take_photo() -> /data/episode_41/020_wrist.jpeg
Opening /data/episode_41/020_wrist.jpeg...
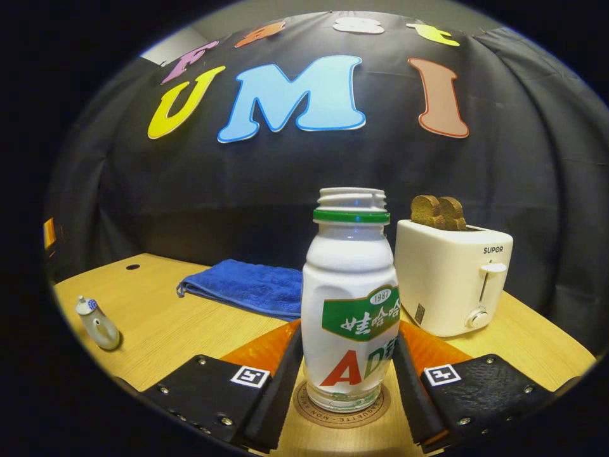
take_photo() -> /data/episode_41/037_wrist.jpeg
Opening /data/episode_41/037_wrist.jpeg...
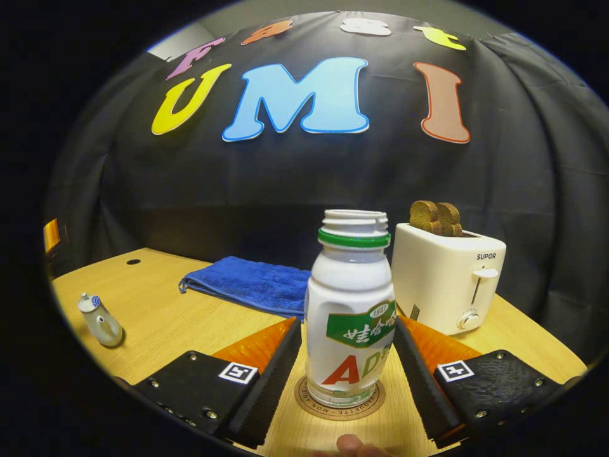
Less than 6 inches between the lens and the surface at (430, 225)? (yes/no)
No

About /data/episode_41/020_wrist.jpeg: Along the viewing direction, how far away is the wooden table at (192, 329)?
The distance from the camera to the wooden table at (192, 329) is 9.7 inches.

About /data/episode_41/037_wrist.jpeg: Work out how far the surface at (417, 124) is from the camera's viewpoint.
The camera's distance to the surface at (417, 124) comes out to 13.5 inches.

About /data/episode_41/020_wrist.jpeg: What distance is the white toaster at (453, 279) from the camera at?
The white toaster at (453, 279) has a depth from the camera of 6.8 inches.

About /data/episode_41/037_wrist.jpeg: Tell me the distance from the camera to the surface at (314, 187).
The picture puts the surface at (314, 187) at a depth of 16.4 inches.

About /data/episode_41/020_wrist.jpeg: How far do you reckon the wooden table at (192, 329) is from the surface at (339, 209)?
Measured point to point, the wooden table at (192, 329) and the surface at (339, 209) are 12.5 inches apart.

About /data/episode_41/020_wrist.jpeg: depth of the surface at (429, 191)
The z-distance from the camera to the surface at (429, 191) is 14.1 inches.

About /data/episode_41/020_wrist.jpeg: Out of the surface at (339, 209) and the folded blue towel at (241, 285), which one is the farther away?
In terms of distance to the camera, between the surface at (339, 209) and the folded blue towel at (241, 285) the larger belongs to the folded blue towel at (241, 285).

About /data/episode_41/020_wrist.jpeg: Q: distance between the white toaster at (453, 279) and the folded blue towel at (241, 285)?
In the real scene, the white toaster at (453, 279) and the folded blue towel at (241, 285) are separated by 14.0 inches, point to point.

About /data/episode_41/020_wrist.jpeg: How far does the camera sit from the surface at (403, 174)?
The z-distance from the camera to the surface at (403, 174) is 14.4 inches.

